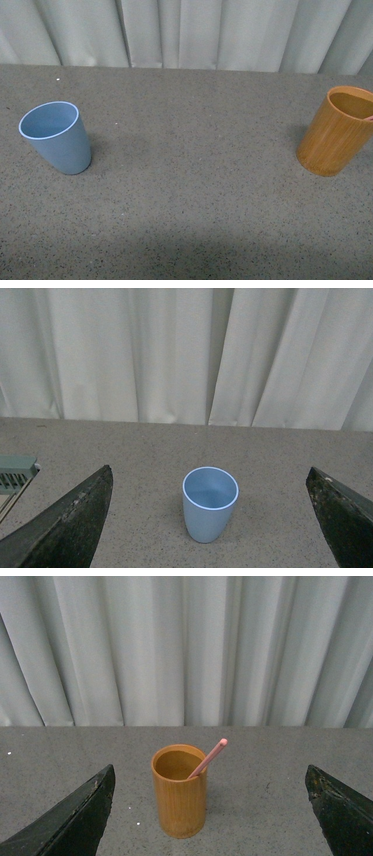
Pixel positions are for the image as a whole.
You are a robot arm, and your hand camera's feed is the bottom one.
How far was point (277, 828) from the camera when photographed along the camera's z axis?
38.9 centimetres

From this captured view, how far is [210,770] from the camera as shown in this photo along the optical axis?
1.660 ft

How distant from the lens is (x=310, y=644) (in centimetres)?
56.8

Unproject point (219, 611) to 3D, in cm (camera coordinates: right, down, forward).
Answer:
(7.3, -24.0, 51.7)

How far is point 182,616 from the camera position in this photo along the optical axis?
538 mm

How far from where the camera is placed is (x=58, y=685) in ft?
1.966

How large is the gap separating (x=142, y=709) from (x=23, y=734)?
0.324 metres

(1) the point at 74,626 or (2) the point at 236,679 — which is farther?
(2) the point at 236,679

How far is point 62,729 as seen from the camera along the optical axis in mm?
640

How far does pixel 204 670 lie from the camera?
23.69 inches

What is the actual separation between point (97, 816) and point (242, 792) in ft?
1.352

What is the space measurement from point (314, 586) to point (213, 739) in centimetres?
42.2

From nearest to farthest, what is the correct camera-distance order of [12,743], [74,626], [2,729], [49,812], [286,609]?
[49,812] < [74,626] < [286,609] < [12,743] < [2,729]

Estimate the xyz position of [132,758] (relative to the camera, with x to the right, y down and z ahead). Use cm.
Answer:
(-12.5, 9.4, 54.0)

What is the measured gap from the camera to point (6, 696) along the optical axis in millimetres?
609

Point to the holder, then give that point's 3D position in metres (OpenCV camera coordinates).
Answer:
(179, 790), at (-0.010, 0.098, 0.317)

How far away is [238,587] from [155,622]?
20.5 cm

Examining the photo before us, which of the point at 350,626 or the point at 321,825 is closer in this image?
the point at 321,825
